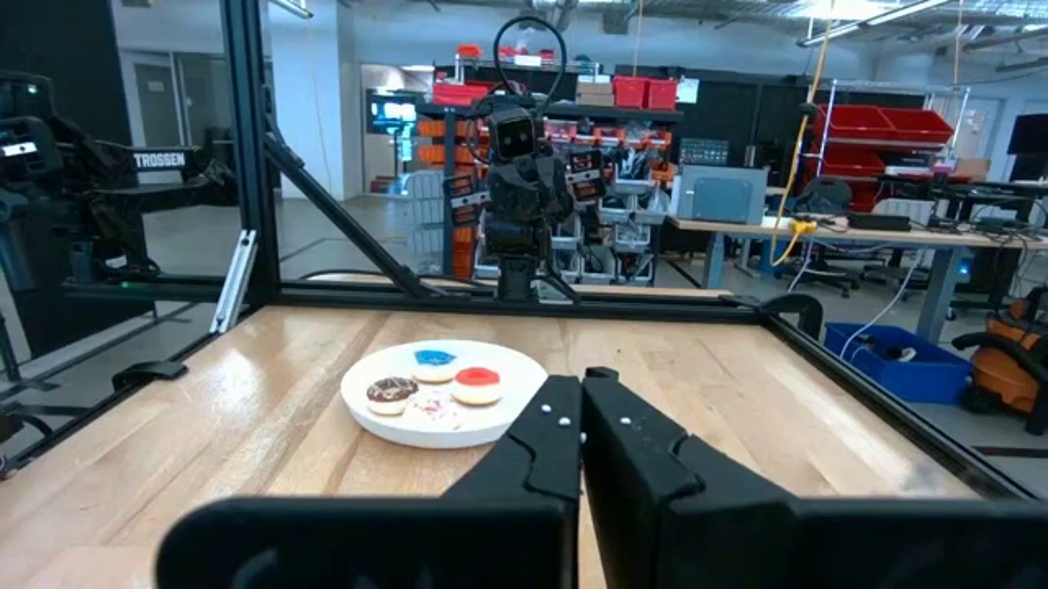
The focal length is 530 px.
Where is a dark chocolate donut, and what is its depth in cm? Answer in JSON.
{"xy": [390, 390], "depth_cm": 48.4}
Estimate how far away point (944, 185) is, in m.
2.880
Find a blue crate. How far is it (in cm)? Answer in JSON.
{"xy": [926, 378], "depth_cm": 217.1}
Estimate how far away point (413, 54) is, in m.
4.593
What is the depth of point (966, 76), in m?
4.450
